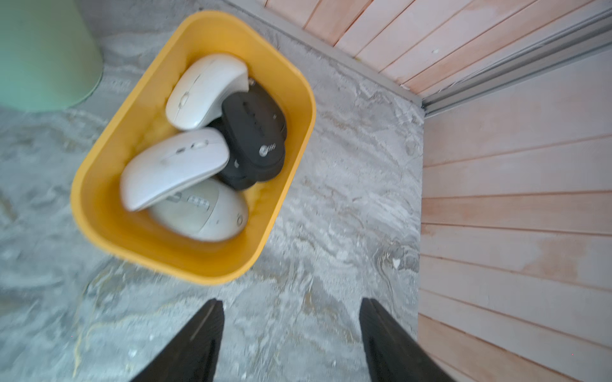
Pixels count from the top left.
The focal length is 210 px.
(1) To reach the slim white mouse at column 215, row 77, which vertical direction in the picture must the shallow yellow plastic storage box at column 124, row 232 travel?
Solution: up
(2) Are the fingertips left or right of the slim white mouse from this viewpoint?
Solution: right
(3) Looking at this photo, which direction (right or left) should the gripper shift to line up with the shallow yellow plastic storage box at column 124, row 232?
Solution: left
(4) Does pushing the gripper 0.2m ahead make its fingertips overshoot the shallow yellow plastic storage box at column 124, row 232? Reply YES or NO.
Solution: YES.
(5) Will moving the gripper forward by 0.3m overshoot the slim white mouse at the fingertips? Reply YES or NO.
Solution: YES.
